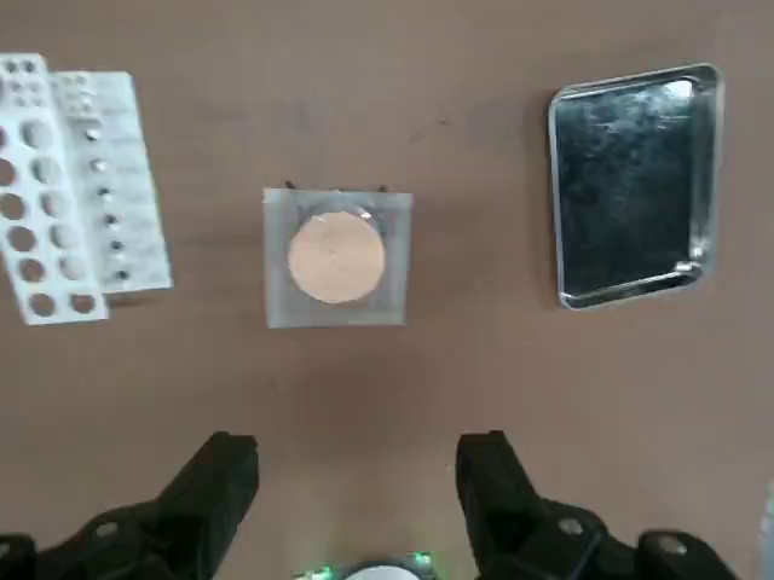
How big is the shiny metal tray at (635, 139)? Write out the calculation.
Actual size ≈ 26.4 cm
Edge pixels: (634, 76), (646, 292)
Apparent size = √((646 − 634)² + (292 − 76)²) = 216 px
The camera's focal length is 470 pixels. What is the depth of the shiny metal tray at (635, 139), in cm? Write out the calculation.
Depth = focal length × actual size ÷ apparent size = 470 × 26.4 ÷ 216 = 57.4 cm
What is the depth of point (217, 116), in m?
0.480
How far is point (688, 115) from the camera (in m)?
0.548
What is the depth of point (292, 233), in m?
0.401
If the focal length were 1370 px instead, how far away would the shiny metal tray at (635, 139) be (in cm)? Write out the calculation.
Depth = focal length × actual size ÷ apparent size = 1370 × 26.4 ÷ 216 = 167.4 cm
